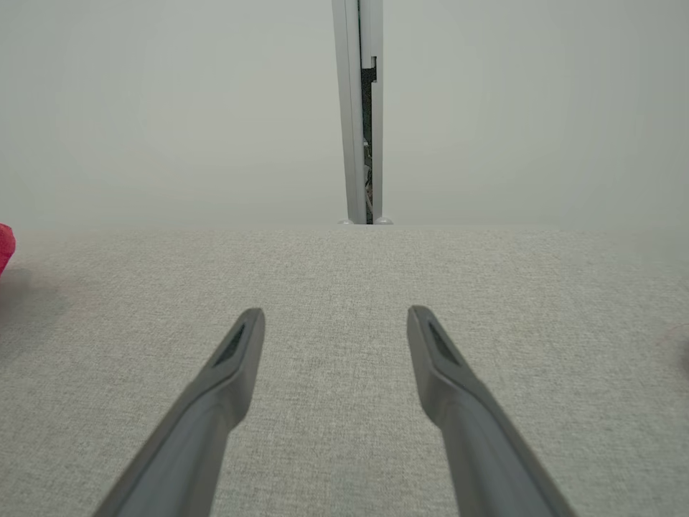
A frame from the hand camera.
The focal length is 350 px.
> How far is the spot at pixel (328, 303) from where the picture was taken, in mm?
253 mm.
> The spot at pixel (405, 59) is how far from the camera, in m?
0.562 m.
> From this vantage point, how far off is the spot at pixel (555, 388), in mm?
185 mm.
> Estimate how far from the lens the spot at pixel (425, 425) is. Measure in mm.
168 mm.
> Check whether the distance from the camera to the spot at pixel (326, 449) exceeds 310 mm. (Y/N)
N.
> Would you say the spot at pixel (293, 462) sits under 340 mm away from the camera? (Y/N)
Y.
